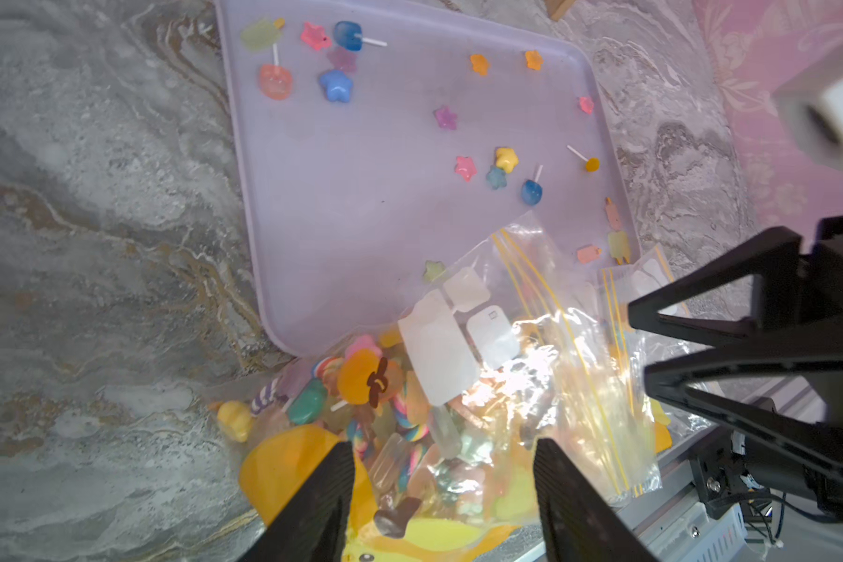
**Question:** sideways offset the lilac tray at (360, 205) vs gripper
In cm, please.
**Answer:** Left: 6.5 centimeters.

**Question:** Quick one: depth of the lilac tray at (360, 205)? In cm, please.
**Answer:** Around 24.0 centimeters.

